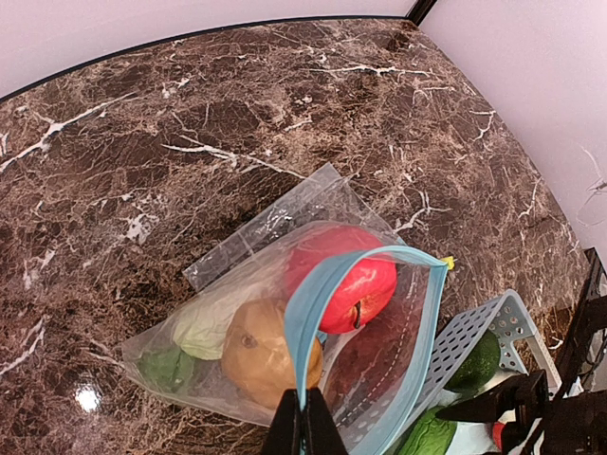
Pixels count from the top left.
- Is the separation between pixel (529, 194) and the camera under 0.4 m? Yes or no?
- No
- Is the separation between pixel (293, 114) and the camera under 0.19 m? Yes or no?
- No
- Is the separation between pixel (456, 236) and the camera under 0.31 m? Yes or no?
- No
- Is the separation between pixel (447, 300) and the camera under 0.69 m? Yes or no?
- Yes
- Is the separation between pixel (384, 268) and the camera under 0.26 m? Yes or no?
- Yes
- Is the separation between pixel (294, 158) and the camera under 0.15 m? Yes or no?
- No
